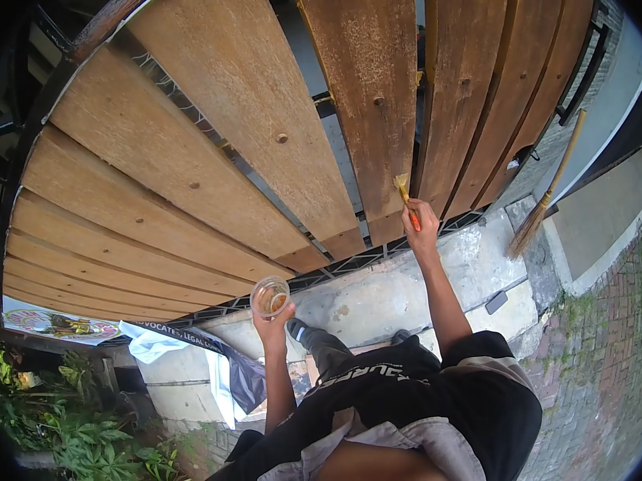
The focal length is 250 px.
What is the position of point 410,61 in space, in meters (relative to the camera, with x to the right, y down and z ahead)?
(0.125, -0.257, 0.266)

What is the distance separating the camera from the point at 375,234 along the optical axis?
898mm

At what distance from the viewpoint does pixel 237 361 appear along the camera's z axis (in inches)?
57.36

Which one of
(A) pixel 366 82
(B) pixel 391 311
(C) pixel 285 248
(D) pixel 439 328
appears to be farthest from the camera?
(B) pixel 391 311

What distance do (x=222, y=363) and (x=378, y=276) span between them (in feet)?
3.992

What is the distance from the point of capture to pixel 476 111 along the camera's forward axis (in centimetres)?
38.7

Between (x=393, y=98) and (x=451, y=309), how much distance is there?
39.4 centimetres

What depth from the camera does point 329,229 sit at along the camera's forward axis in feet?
2.396

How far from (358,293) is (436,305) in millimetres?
982

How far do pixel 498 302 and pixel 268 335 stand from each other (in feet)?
4.679

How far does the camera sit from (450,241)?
1334 millimetres

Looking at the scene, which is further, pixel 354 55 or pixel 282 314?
pixel 282 314

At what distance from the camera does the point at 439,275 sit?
47.1 cm

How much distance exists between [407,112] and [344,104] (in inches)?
4.87

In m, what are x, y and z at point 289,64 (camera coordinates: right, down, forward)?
(-0.039, -0.213, 0.241)

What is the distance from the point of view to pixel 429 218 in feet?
1.599

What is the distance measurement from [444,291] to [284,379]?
0.369 m

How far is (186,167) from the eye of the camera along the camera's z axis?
0.340 m

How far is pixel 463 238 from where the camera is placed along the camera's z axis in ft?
4.318

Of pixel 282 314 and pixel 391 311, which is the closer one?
pixel 282 314

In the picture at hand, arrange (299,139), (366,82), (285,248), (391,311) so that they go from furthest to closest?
(391,311) → (285,248) → (299,139) → (366,82)

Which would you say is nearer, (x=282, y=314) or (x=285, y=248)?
(x=282, y=314)

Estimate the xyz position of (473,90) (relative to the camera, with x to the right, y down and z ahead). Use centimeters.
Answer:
(27.7, -27.9, 32.6)
